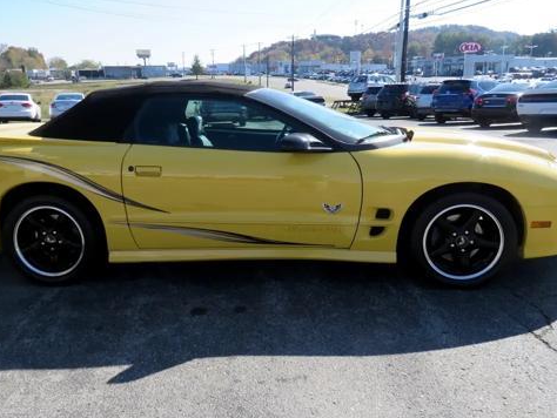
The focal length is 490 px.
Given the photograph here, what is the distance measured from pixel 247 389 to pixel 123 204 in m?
1.60

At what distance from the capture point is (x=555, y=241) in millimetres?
3416

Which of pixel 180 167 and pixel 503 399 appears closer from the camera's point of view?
pixel 503 399

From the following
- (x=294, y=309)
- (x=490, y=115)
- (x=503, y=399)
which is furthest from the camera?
(x=490, y=115)

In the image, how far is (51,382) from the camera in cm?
247

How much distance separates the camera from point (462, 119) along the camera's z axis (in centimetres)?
2050

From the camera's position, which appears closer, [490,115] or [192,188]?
[192,188]

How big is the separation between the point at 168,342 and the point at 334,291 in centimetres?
121

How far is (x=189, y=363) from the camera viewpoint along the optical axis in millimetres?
2628

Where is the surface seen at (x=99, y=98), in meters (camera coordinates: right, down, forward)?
(-1.35, -0.84, 3.56)

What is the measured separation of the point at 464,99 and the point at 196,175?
1750 centimetres

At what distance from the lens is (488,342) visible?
283 cm

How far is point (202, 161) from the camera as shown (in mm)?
3300

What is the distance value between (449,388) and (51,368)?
2044 millimetres

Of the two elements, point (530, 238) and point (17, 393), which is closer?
point (17, 393)

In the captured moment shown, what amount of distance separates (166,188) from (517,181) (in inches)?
93.0

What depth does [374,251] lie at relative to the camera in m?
3.39

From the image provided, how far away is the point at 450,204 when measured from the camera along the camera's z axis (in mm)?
3314

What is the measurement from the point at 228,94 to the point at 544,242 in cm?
241

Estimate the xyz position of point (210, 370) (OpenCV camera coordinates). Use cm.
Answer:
(-36, 84, 257)

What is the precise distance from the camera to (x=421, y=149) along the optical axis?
3.43 metres

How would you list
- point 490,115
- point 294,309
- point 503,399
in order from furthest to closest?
point 490,115 → point 294,309 → point 503,399

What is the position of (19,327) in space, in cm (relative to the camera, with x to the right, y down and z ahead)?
(-161, 73, 300)
